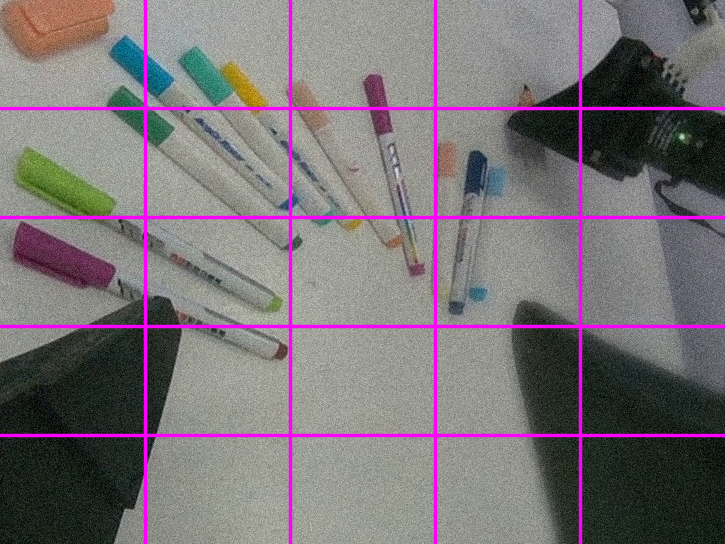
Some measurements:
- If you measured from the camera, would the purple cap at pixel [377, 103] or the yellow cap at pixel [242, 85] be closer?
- I'd say the yellow cap.
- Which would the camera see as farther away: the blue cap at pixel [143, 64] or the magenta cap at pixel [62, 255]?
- The blue cap, I'd say.
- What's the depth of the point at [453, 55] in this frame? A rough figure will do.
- Approximately 49 centimeters.
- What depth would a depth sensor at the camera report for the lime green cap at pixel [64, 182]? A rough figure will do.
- 25 centimeters, roughly.
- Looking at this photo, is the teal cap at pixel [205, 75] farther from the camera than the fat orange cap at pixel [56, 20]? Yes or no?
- Yes
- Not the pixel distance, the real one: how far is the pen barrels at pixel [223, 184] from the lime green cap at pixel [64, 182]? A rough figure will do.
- roughly 8 centimeters
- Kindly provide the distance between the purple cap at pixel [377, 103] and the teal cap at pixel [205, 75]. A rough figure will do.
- 13 centimeters or so.
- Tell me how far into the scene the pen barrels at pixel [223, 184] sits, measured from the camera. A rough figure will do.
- 30 centimeters or so.
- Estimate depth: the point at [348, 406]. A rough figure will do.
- Somewhere near 35 centimeters.
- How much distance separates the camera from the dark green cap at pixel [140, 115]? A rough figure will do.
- About 28 centimeters from the camera.
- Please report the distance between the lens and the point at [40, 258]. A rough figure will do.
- Maybe 24 centimeters.
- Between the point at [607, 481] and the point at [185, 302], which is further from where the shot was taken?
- The point at [185, 302] is further away.
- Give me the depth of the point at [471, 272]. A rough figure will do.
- About 46 centimeters from the camera.
